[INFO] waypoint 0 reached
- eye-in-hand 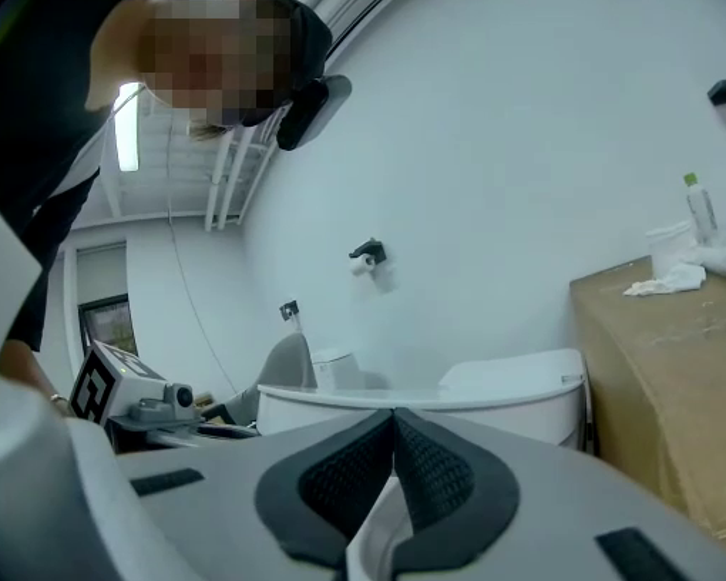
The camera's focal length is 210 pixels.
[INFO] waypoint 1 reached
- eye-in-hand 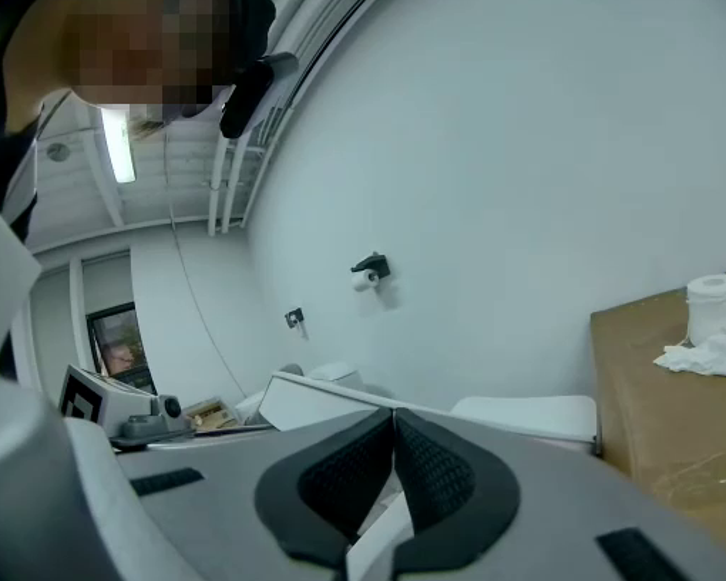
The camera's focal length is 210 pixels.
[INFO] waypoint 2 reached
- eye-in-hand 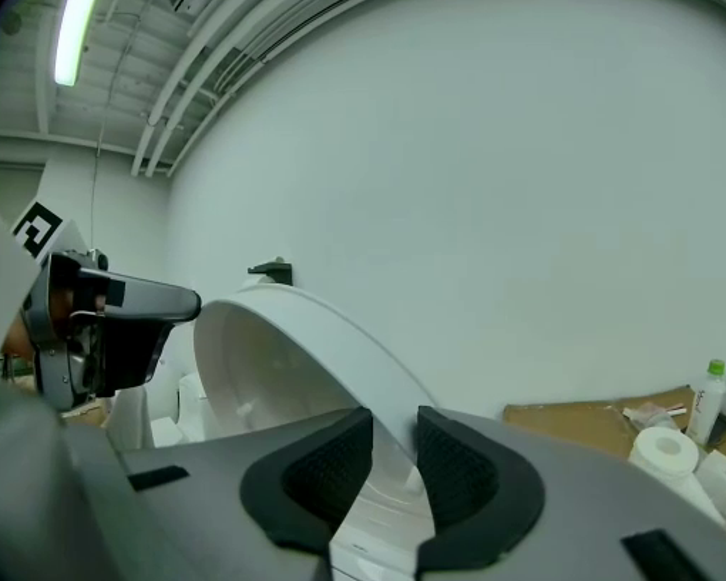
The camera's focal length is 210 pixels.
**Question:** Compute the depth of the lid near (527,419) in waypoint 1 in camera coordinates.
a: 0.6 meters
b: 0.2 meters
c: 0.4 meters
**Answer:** c

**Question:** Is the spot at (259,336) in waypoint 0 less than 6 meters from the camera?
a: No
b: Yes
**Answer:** b

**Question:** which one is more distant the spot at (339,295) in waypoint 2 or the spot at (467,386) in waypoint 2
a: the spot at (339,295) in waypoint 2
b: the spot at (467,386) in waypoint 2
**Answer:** a

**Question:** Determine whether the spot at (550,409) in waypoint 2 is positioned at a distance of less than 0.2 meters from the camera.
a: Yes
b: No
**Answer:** b

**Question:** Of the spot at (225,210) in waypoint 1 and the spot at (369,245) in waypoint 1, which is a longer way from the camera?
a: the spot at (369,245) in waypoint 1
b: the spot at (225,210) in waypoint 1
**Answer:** b

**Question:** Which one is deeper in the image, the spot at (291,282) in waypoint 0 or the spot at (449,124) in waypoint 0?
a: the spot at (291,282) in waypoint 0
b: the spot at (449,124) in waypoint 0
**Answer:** a

